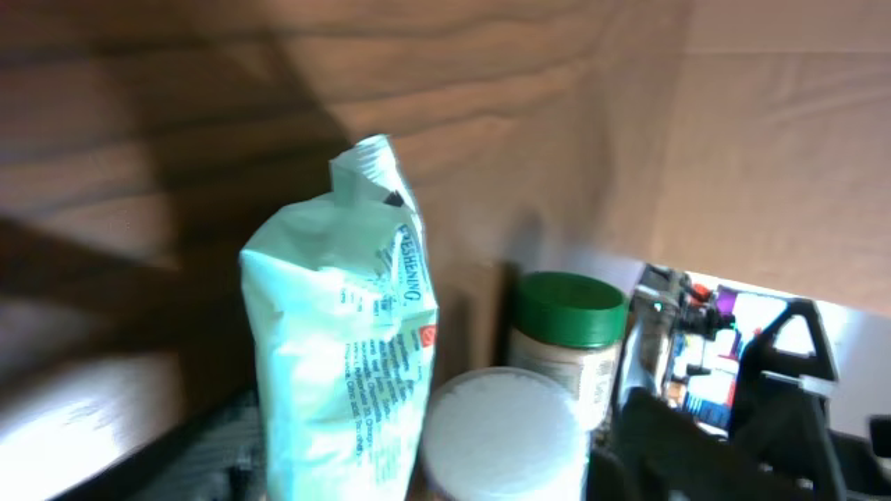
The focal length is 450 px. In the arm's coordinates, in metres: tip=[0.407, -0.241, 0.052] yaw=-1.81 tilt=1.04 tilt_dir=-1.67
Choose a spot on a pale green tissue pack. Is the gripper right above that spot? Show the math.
Pale green tissue pack: at (336, 276)
Where the gripper would land: (412, 398)
Offset right in the picture ≈ -0.013 m
Offset up in the picture ≈ 0.032 m
Picture right, in the arm's axes = (cos(yaw), sin(yaw)) = (cos(-1.81), sin(-1.81)) = (-0.237, -0.972)
Picture up, in the arm's axes = (-sin(yaw), cos(yaw)) = (0.972, -0.237)
Move = offset right × picture right + offset up × picture up = -0.013 × (-0.237, -0.972) + 0.032 × (0.972, -0.237) = (0.034, 0.005) m
Goal = tip + move = (0.407, -0.241) + (0.034, 0.005) = (0.441, -0.236) m
Length of the move = √(0.034² + 0.005²) = 0.034 m
Lined up (within 0.02 m)? 0.034 ≥ 0.02, so no
